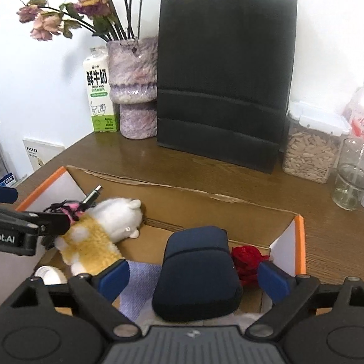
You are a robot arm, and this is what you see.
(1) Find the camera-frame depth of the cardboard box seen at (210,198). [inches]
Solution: About 10.2 in
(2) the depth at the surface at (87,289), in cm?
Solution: About 7.6 cm
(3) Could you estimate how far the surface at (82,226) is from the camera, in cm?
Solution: About 23.8 cm
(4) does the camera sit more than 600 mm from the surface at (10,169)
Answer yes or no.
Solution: Yes
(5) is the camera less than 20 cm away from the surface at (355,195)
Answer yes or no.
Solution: No
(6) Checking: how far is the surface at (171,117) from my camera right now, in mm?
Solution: About 463 mm
